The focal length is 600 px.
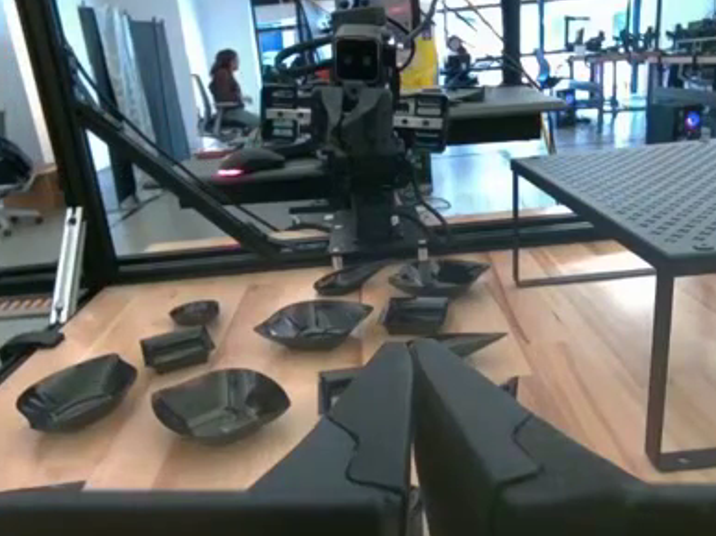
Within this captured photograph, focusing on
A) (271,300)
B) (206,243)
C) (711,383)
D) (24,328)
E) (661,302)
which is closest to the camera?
(661,302)

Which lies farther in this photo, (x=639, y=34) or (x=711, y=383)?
(x=639, y=34)

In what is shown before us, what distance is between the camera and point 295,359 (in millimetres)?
537

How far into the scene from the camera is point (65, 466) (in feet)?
1.370

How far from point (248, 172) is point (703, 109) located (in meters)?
3.990

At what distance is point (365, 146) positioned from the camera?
56.2 cm

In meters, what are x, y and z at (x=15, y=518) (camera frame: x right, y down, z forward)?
(-0.020, 0.015, 0.035)

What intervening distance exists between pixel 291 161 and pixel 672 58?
153.60 inches

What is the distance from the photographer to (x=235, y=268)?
2.526 feet

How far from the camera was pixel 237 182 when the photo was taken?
1.092 metres

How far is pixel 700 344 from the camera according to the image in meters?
0.490

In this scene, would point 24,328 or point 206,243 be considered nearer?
point 24,328

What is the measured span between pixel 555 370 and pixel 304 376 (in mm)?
204

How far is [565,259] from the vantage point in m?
0.701

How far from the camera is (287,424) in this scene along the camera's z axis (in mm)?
441

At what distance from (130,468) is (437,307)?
30.5cm

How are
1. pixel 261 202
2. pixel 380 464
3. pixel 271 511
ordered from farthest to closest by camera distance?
pixel 261 202
pixel 380 464
pixel 271 511

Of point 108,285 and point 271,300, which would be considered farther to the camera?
point 108,285

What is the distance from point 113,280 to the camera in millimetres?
772

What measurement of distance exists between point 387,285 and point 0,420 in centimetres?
39.2

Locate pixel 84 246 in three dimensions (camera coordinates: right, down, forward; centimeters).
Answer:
(-33.6, -2.6, 73.3)

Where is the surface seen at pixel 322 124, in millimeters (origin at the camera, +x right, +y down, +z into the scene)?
(-33, -133, 558)

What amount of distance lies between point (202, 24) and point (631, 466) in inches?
184.31
